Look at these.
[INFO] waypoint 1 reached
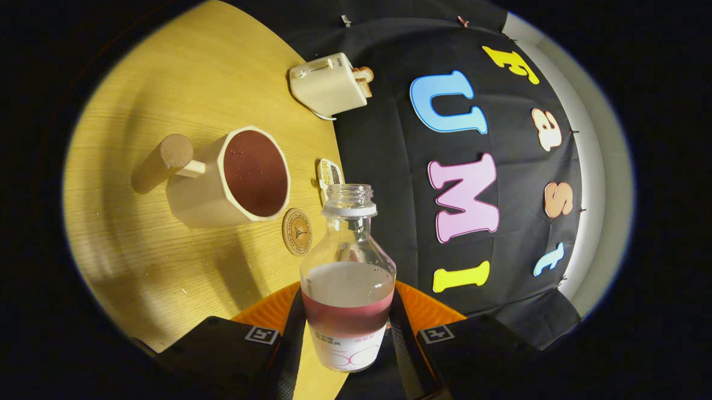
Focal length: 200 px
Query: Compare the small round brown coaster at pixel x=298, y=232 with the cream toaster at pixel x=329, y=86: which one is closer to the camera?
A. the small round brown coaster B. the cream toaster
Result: A
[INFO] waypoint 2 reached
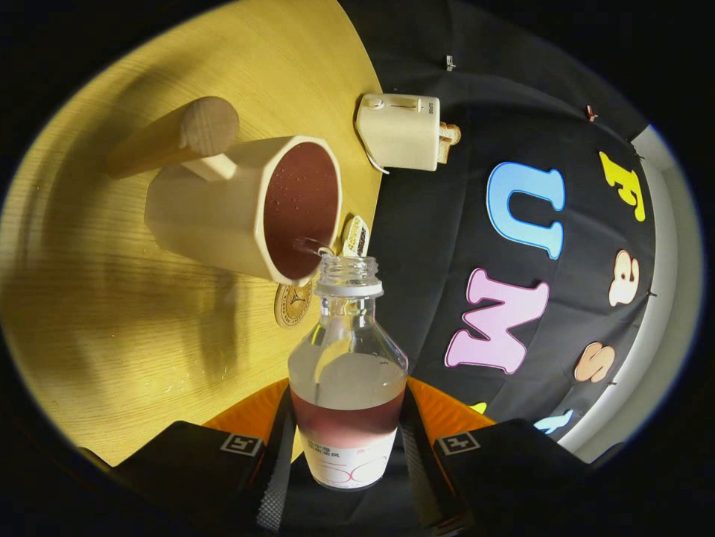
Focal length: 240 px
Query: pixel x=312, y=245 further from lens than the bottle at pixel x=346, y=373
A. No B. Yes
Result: B
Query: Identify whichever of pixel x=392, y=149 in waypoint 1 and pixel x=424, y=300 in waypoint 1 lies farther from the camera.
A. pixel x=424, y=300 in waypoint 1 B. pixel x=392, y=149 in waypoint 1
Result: B
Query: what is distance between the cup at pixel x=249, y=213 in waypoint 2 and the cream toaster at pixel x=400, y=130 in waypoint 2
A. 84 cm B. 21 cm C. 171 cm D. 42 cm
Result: D
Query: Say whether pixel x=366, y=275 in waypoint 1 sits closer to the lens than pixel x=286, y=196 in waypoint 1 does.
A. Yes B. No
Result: A
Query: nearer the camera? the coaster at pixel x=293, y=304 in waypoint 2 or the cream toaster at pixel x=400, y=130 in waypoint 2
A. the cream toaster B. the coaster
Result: B
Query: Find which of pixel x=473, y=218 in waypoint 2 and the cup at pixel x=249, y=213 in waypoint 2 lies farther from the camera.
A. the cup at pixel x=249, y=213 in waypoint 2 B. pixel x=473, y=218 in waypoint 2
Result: B
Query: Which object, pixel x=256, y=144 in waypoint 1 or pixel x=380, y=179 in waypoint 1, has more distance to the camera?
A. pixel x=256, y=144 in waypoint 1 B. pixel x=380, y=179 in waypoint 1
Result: B
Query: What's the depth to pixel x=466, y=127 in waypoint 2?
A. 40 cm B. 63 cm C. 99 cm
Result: B
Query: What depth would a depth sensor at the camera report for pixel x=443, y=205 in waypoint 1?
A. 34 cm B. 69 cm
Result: B
